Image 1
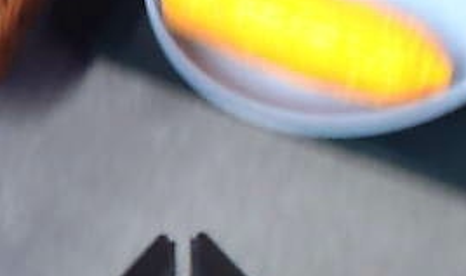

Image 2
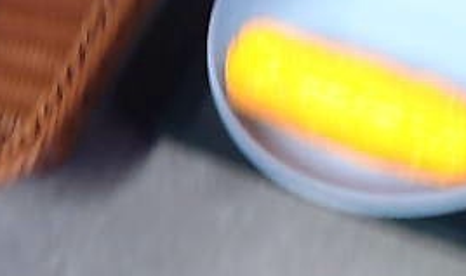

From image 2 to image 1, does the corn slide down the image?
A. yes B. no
B
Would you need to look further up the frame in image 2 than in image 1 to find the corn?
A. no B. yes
A
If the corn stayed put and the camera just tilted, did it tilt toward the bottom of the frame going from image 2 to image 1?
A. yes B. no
A
